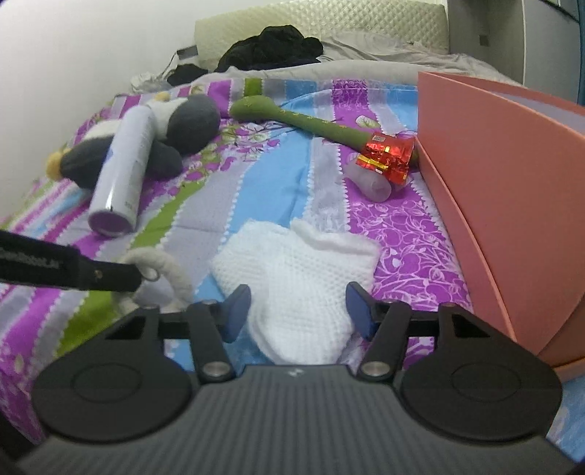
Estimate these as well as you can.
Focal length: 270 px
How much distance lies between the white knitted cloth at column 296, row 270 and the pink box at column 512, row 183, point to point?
Approx. 13.7 centimetres.
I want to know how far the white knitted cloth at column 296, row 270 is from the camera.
Approx. 17.6 centimetres.
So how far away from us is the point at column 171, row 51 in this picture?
Approx. 165.8 centimetres.
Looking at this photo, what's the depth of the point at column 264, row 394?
Approx. 5.2 centimetres.
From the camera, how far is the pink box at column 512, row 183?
Approx. 9.7 centimetres.
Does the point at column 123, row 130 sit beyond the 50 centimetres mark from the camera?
No.
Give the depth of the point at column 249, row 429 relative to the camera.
Approx. 4.2 centimetres.
